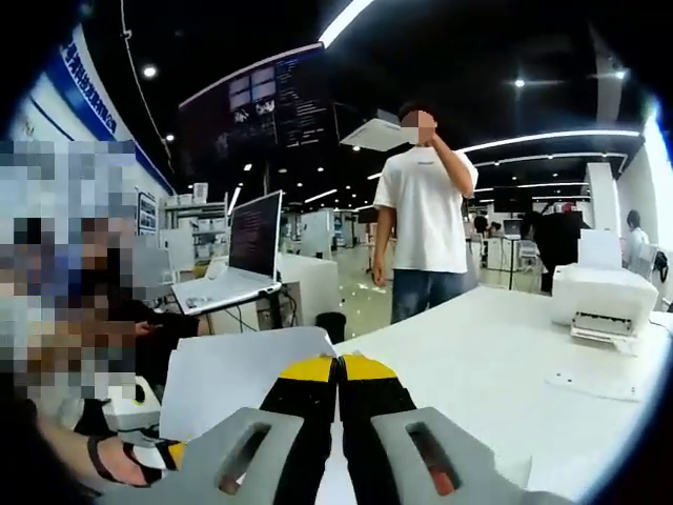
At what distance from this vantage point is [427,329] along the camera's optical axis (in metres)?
0.543

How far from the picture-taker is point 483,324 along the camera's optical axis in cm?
51.0

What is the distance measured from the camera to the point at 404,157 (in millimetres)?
966

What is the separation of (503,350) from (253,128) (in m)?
0.875

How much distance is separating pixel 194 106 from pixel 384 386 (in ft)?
3.011

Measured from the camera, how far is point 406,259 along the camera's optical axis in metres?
0.944

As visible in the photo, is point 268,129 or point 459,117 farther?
point 459,117

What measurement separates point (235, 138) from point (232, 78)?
8.95 inches

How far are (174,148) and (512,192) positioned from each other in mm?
5430

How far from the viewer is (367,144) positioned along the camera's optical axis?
3257mm

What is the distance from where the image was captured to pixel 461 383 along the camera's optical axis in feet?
0.984

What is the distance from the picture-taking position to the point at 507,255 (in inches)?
152.47

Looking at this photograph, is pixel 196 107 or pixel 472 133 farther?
pixel 472 133

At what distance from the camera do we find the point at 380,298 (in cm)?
348.4

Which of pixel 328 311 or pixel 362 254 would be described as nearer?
pixel 328 311

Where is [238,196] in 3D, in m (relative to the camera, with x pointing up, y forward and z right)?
(1.386, 4.697, -2.310)

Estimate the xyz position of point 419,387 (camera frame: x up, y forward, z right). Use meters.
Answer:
(-0.230, 0.317, 0.143)

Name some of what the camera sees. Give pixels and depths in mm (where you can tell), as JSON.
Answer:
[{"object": "printer", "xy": [603, 299]}, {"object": "white tabletop", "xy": [506, 368], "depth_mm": 296}]
